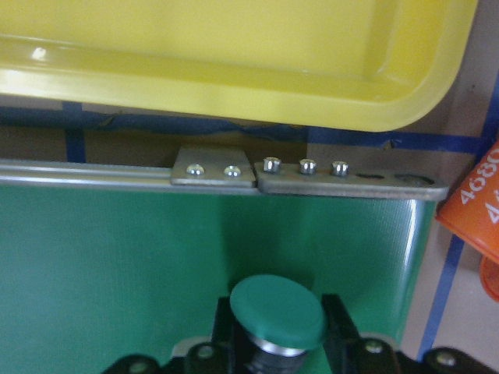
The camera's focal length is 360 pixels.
In image terms, the vertical direction the yellow tray at column 368, row 65 must move to reach the green-capped button is down.
Since the green-capped button won't move, the yellow tray at column 368, row 65 must go to the left in the image to meet it.
toward the yellow tray at column 368, row 65, the camera-relative depth direction for the green-capped button: farther
